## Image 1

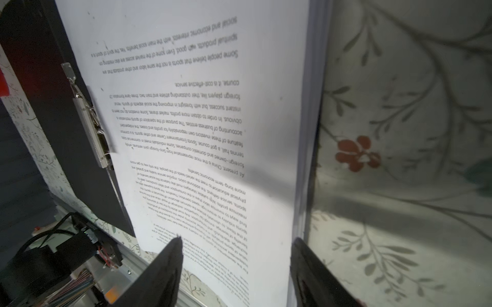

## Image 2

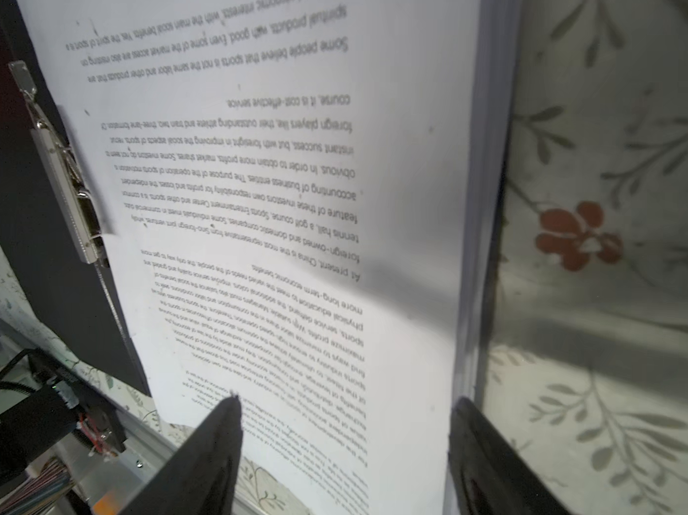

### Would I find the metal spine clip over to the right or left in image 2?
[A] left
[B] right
[A]

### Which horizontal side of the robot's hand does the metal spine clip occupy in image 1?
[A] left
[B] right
[A]

